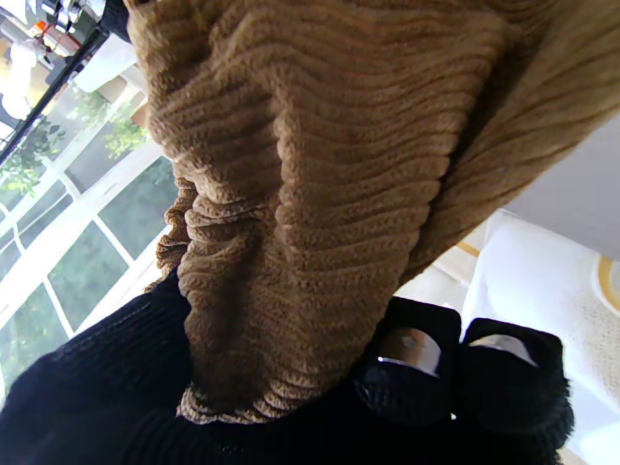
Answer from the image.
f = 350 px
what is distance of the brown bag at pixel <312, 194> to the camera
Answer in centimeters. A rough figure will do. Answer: 8 cm.
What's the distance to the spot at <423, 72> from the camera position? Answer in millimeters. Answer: 81 mm.
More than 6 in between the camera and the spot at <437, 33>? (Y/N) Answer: N.
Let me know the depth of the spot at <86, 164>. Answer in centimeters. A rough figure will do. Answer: 85 cm.
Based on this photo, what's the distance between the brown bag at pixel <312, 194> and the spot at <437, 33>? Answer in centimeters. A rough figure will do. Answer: 5 cm.
